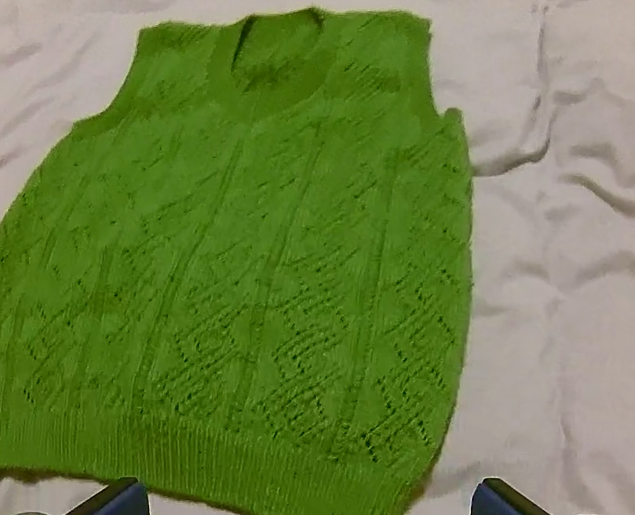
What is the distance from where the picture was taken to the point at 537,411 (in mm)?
364

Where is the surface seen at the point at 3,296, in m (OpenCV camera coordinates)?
(-0.264, 0.025, 0.445)

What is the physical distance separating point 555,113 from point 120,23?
0.544m

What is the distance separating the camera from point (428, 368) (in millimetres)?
368

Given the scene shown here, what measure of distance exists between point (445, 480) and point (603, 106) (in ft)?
1.242

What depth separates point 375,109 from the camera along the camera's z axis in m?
0.538

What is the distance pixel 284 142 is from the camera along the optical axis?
1.734 ft

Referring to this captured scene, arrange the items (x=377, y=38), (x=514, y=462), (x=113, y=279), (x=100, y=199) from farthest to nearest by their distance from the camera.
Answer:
(x=377, y=38) → (x=100, y=199) → (x=113, y=279) → (x=514, y=462)

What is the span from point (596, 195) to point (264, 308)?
0.304m

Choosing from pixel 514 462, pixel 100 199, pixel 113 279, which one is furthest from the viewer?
pixel 100 199

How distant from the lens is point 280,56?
0.604 m

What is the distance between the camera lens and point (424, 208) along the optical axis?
45.4 cm

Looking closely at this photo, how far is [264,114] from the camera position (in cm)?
56.0

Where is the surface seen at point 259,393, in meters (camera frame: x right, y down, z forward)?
(-0.038, 0.087, 0.369)

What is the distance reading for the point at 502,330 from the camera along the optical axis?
1.313 feet

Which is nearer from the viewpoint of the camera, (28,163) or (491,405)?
(491,405)

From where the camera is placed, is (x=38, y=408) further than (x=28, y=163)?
No

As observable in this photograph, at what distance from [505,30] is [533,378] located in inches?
16.10

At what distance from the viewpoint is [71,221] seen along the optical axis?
487 mm

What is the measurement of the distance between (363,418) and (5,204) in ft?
1.415

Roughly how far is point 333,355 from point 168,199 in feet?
0.703

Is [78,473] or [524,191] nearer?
[78,473]

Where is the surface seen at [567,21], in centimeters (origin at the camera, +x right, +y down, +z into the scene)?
(27.3, -27.2, 57.5)
